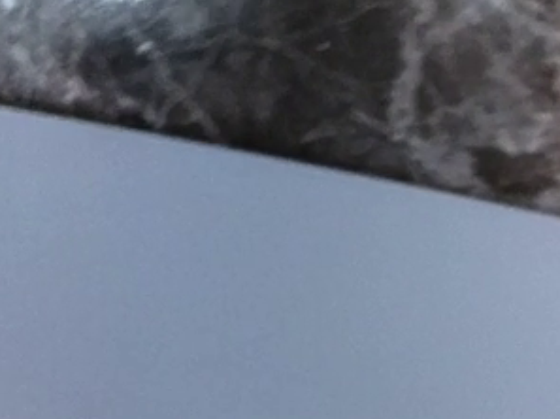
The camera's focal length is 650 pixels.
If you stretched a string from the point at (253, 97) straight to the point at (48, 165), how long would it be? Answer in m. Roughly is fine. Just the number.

0.02

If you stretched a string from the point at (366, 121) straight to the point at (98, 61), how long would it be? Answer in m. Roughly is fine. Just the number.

0.03

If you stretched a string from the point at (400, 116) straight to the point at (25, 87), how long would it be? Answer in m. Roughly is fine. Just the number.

0.04

